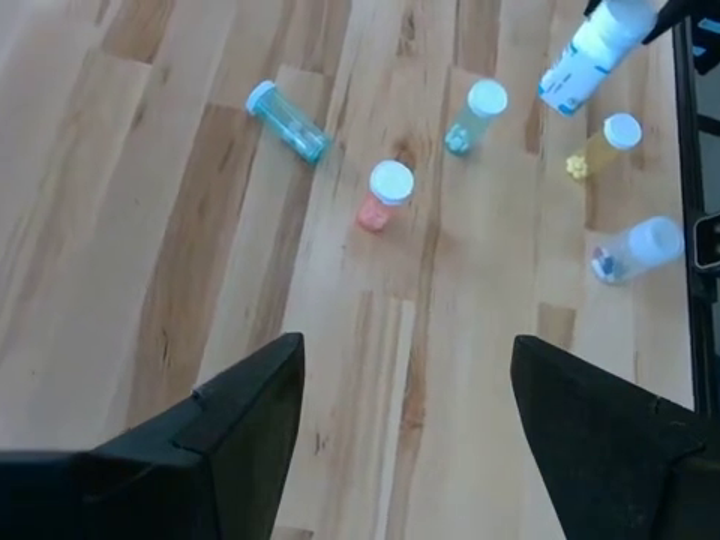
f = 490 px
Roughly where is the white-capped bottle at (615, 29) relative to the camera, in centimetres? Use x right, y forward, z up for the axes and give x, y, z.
(16.7, 33.2, 16.9)
